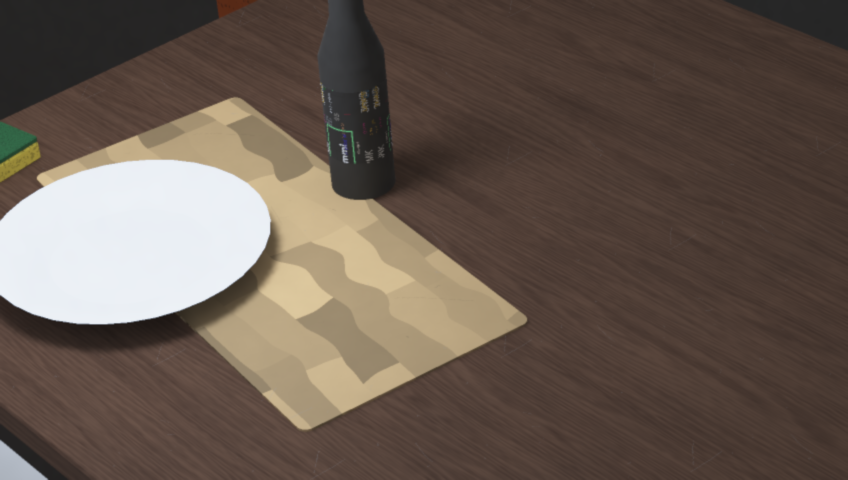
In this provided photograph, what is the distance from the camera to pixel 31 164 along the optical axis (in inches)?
76.13

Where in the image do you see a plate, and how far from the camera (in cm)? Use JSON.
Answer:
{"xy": [130, 241], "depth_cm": 180.2}

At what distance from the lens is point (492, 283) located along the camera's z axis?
1.72 m

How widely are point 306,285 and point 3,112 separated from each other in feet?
6.87

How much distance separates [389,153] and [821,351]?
44.7 cm

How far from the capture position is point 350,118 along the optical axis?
1.79m

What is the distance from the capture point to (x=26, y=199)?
183.5 cm

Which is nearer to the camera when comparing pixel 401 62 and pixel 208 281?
pixel 208 281

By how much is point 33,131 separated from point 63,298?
12.13 inches

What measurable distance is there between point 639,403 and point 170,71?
719 mm

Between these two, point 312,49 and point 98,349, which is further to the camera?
point 312,49

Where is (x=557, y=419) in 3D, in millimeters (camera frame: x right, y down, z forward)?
(105, 141, 1570)

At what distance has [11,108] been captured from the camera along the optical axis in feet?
12.17

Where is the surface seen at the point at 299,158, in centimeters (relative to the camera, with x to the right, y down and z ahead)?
(-11.9, -7.8, 190.6)

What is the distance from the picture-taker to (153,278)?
5.749 ft

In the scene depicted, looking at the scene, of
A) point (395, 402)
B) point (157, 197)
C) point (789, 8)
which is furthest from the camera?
point (789, 8)

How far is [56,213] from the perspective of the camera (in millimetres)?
1833

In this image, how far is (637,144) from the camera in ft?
6.21
